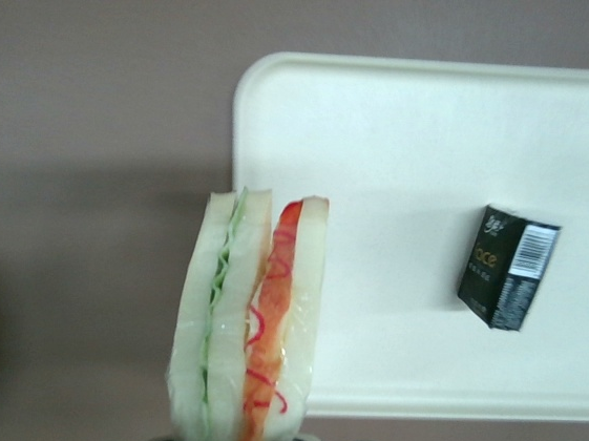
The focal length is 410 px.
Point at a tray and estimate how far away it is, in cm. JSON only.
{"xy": [411, 144], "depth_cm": 28.4}
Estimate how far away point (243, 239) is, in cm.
14.9
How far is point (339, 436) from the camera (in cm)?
35.2
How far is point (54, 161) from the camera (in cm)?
28.4
